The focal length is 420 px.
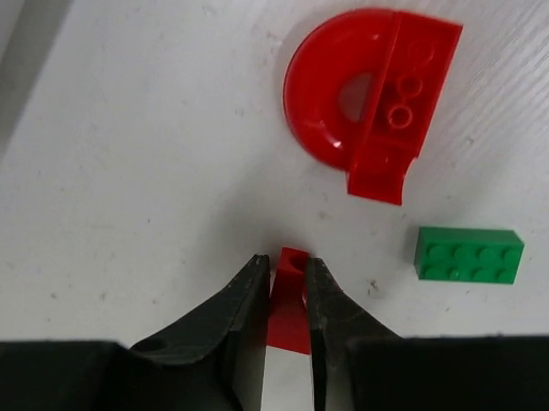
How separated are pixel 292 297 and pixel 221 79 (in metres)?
0.072

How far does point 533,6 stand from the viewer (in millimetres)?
109

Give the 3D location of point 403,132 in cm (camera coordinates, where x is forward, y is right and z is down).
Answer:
(10.9, 3.4, -1.9)

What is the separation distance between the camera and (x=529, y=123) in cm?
12.1

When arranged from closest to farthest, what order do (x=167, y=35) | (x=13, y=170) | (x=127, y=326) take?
(x=167, y=35) → (x=13, y=170) → (x=127, y=326)

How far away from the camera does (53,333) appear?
177 millimetres

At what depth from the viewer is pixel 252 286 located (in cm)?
11.2

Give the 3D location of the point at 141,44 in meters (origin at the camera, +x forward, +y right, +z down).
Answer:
(0.126, -0.039, -0.047)

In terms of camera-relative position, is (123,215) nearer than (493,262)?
No

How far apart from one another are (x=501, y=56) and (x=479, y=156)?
0.029 metres

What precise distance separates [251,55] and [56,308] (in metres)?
0.127

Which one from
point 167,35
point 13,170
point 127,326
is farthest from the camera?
point 127,326

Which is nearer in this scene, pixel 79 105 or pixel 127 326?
pixel 79 105

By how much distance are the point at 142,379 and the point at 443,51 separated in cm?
10.0

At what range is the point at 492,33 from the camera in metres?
0.113

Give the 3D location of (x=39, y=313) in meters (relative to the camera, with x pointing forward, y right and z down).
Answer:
(0.174, -0.095, 0.044)

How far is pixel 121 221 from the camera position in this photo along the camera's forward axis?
0.151m

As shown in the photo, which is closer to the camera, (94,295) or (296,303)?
(296,303)

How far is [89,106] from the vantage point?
0.135 metres

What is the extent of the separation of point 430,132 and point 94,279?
132 mm

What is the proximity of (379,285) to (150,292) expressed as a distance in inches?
3.40

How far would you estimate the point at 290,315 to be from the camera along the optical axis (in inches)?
5.47

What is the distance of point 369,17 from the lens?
10.7 cm
